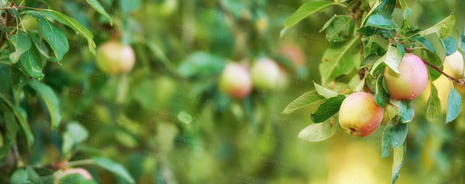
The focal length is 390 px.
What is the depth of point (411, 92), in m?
0.529
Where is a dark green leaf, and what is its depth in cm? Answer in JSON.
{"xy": [52, 35], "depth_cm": 57.7}
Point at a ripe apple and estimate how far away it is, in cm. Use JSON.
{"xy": [407, 79], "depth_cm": 52.5}
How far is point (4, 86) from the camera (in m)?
0.778
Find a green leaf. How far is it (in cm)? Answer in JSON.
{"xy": [75, 28], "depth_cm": 63.9}
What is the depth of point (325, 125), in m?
0.596
